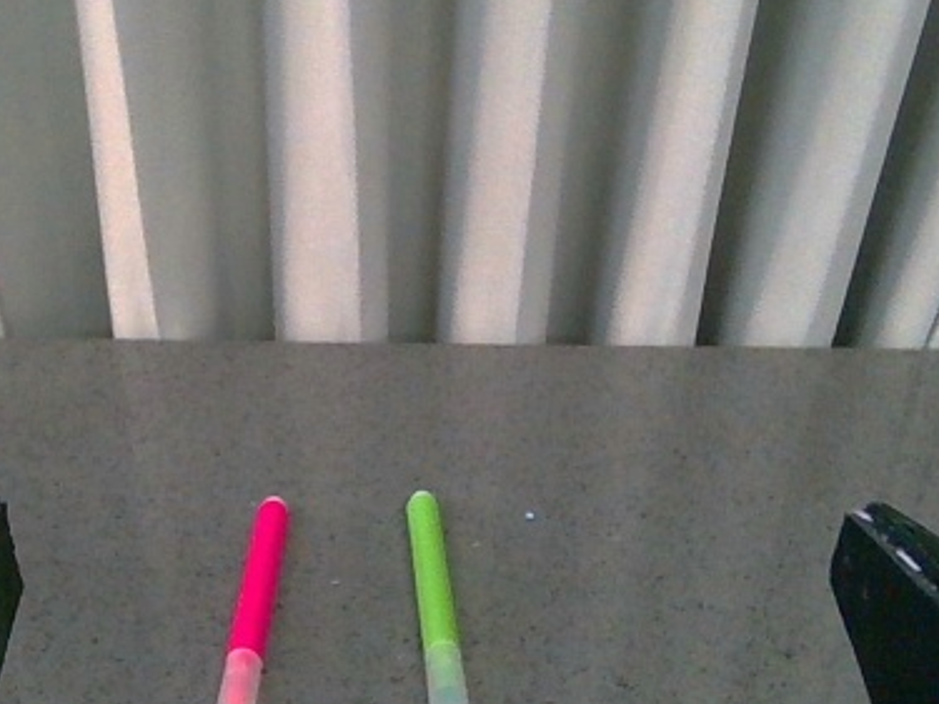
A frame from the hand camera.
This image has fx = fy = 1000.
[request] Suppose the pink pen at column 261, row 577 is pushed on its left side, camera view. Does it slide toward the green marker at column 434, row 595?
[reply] yes
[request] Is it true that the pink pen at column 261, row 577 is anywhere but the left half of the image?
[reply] no
